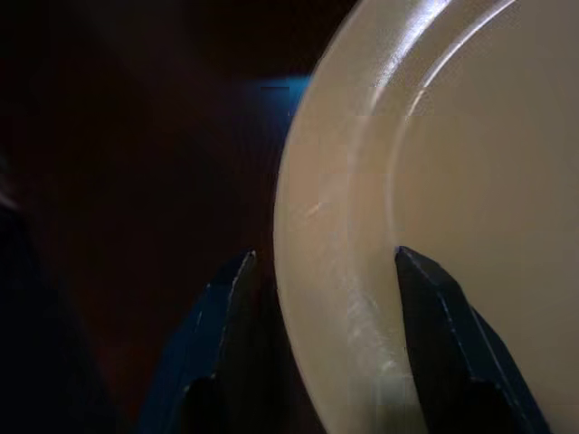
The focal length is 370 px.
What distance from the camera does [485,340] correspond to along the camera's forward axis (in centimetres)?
7.0

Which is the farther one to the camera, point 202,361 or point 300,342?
point 300,342

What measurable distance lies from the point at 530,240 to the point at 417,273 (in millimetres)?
41

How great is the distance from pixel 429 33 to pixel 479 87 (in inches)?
0.91

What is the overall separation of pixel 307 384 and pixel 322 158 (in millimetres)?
65

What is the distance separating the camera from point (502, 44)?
116mm

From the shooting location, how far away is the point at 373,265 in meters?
0.107

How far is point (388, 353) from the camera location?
0.100 m

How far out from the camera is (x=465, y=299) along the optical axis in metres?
0.077

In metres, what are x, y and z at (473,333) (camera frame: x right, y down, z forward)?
(0.035, 0.022, 0.071)

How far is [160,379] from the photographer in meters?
0.068

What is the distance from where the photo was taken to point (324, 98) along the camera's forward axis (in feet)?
0.377

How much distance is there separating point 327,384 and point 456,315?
0.119 feet

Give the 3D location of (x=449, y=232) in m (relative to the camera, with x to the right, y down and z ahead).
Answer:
(0.045, 0.005, 0.106)

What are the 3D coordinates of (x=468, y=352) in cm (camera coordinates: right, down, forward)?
(3.2, 2.5, 6.8)

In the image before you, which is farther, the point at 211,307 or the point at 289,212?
the point at 289,212

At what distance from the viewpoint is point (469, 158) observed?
11.0cm

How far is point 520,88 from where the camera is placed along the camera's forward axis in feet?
0.366

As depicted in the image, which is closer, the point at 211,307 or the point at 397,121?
the point at 211,307

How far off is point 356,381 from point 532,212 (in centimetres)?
7.0

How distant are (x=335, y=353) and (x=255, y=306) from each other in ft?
0.081
